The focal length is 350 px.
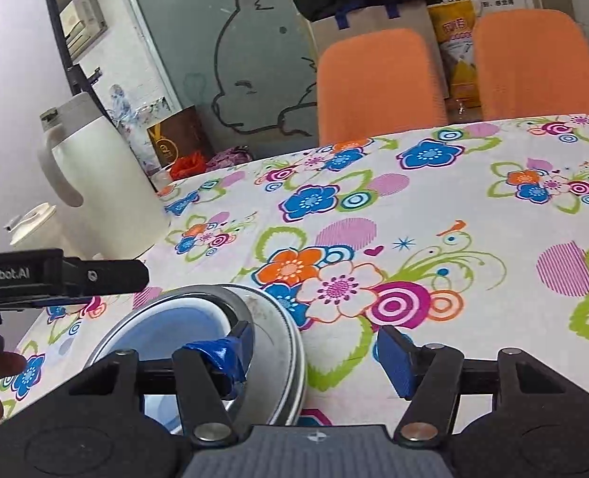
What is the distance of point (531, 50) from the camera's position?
0.651 meters

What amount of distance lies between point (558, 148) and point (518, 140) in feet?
0.187

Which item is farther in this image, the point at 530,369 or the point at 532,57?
the point at 532,57

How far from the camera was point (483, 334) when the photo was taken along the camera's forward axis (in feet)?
0.632

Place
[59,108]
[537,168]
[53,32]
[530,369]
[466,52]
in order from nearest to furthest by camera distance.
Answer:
[530,369]
[537,168]
[59,108]
[53,32]
[466,52]

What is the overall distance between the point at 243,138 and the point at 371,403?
5.531 ft

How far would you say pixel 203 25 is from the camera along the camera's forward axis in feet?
4.630

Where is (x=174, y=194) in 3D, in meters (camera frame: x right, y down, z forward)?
(-0.237, -0.088, 0.665)

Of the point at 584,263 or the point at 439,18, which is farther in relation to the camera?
the point at 439,18

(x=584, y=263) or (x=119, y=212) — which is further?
(x=119, y=212)

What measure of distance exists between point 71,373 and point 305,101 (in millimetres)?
1445

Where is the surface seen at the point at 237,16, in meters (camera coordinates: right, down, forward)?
(-0.270, -0.992, 1.334)

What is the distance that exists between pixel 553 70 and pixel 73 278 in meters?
1.009

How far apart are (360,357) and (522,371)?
152 mm

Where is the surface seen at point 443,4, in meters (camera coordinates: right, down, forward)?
(0.515, -0.847, 0.973)

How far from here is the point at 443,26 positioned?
985mm

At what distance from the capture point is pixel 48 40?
0.544 m

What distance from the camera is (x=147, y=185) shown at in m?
0.496

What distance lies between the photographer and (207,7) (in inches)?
52.93

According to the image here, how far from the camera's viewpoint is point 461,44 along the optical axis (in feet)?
3.198

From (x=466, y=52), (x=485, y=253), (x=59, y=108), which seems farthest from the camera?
(x=466, y=52)

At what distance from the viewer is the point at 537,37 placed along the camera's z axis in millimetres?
630

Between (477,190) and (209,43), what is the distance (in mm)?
1564
